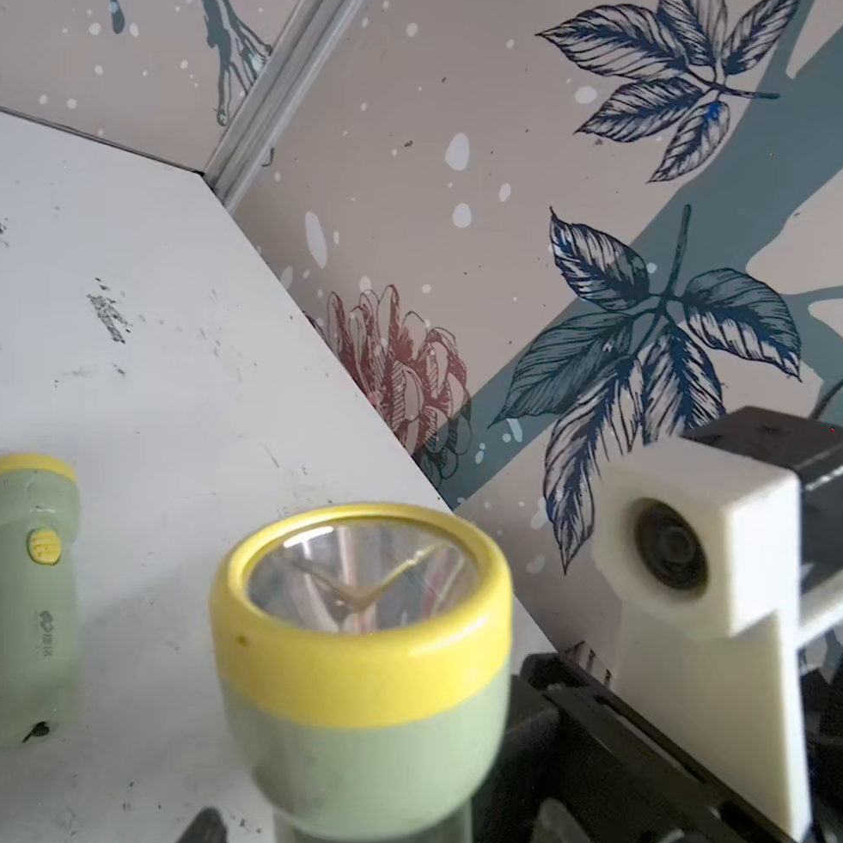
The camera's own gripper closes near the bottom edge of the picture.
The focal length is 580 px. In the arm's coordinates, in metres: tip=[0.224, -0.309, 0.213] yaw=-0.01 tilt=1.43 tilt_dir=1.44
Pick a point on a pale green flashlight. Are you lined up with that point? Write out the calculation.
Pale green flashlight: pixel (332, 644)
Spot straight below the gripper: (378, 826)
Error right in the picture: about -0.032 m
Error up in the picture: about 0.000 m
Picture right, in the arm's axes = (cos(yaw), sin(yaw)) = (cos(-0.01), sin(-0.01)) = (1.000, -0.010)
Picture up, in the arm's axes = (-sin(yaw), cos(yaw)) = (0.010, 1.000)
Move = error right * picture right + error up * picture up = -0.032 * (1.000, -0.010) + 0.000 * (0.010, 1.000) = (-0.032, 0.000) m
Target = tip + move = (0.224, -0.309) + (-0.032, 0.000) = (0.192, -0.309) m
Distance to move = sqrt((-0.032)^2 + 0.000^2) = 0.032 m
Lined up (within 0.02 m)? 0.032 >= 0.02, so no
